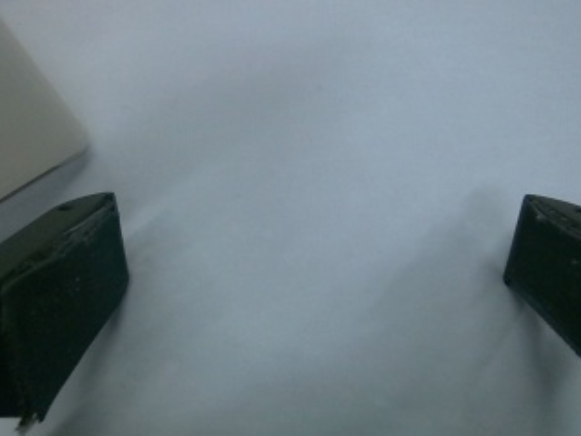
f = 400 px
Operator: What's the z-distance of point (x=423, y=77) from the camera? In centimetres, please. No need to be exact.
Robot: 12 centimetres
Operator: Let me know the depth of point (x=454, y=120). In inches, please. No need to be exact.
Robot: 5 inches
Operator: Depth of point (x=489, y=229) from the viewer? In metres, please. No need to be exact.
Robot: 0.11 metres
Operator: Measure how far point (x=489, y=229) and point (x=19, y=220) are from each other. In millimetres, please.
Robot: 123 millimetres
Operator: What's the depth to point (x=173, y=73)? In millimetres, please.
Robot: 121 millimetres
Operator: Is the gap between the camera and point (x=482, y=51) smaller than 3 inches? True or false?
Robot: False
